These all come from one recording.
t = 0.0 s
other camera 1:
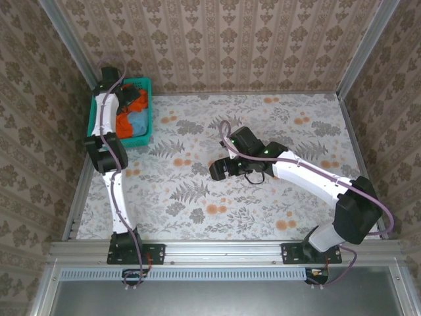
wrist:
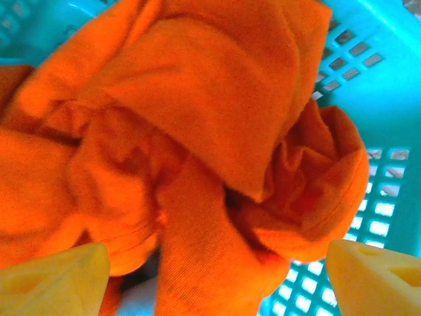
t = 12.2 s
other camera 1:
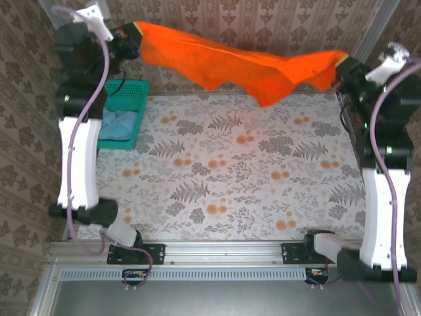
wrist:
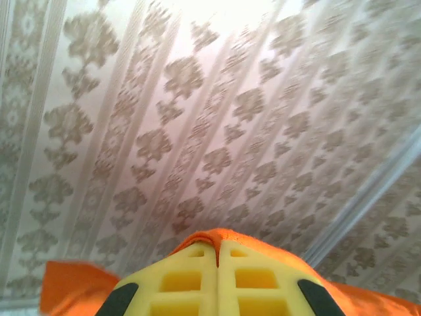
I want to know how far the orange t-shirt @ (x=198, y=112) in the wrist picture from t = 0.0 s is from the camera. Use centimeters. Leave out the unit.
9.1
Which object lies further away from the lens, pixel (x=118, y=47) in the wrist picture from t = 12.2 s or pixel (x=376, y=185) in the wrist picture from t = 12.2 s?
pixel (x=376, y=185) in the wrist picture from t = 12.2 s
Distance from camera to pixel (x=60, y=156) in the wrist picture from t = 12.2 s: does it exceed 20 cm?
yes
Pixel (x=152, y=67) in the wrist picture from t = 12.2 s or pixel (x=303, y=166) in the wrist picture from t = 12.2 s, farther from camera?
pixel (x=303, y=166) in the wrist picture from t = 12.2 s
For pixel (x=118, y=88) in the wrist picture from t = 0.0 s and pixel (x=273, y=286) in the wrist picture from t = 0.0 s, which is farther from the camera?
pixel (x=273, y=286) in the wrist picture from t = 0.0 s
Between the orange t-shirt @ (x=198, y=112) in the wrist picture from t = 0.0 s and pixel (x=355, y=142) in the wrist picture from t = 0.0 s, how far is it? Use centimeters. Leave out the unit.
8.6
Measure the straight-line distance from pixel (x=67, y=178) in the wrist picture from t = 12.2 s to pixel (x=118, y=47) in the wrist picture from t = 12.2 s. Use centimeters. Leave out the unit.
24.1
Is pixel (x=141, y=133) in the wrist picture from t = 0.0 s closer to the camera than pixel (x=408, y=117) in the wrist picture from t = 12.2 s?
yes
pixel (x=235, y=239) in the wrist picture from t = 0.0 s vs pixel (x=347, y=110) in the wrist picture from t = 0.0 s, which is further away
pixel (x=347, y=110) in the wrist picture from t = 0.0 s
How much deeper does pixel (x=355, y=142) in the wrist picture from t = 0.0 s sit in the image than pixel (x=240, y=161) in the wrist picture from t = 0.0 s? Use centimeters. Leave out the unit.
3.4
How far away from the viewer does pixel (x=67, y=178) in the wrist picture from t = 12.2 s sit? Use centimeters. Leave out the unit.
44.4
